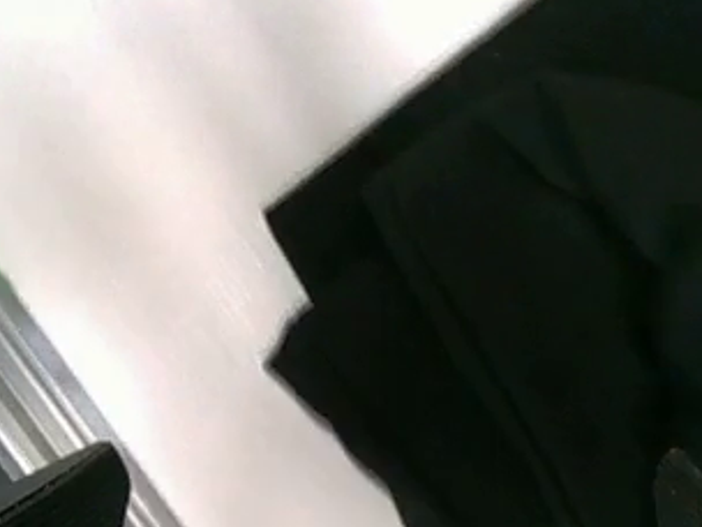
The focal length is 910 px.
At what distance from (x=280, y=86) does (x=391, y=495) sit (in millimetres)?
131

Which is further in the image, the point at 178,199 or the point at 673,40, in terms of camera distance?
the point at 178,199

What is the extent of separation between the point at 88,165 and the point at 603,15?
6.58 inches

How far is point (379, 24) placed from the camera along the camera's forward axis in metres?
0.262

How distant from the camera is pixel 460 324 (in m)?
0.260

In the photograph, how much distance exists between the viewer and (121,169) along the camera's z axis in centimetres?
29.9

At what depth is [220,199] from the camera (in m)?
0.290

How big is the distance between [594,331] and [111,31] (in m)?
0.171

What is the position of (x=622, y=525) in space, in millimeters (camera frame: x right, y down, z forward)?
(79, 76, 252)

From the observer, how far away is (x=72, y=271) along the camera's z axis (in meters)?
0.314

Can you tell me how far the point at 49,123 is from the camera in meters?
0.303

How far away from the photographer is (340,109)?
10.68 inches

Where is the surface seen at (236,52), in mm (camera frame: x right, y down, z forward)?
(-33, -62, 277)

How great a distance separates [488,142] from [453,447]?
93mm

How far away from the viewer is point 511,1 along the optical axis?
24.8 centimetres

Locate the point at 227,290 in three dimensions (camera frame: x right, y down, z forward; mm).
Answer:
(-40, 9, 297)

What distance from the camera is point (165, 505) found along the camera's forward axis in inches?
12.86

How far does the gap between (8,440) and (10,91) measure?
0.416 feet

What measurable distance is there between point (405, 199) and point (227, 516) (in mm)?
138
